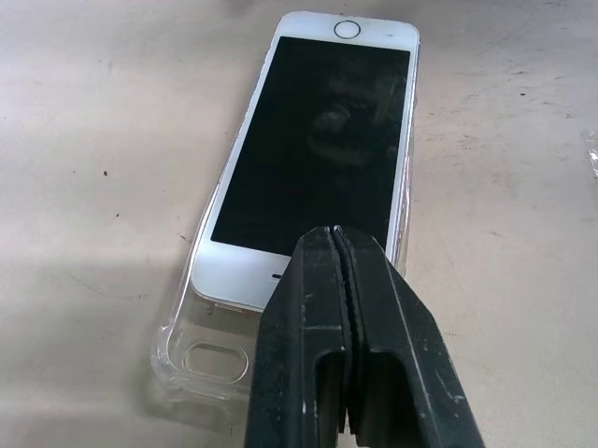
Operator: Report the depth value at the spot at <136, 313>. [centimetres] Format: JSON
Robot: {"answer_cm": 10.0}
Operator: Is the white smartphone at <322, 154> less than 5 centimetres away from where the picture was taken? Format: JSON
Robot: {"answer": false}
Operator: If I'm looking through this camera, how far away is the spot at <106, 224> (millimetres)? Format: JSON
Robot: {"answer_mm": 111}
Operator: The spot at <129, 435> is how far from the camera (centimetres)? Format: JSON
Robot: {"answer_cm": 8.7}
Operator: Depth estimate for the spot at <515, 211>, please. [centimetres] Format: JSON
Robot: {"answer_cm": 11.3}
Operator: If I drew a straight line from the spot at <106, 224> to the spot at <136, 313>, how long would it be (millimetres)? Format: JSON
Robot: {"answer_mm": 30}
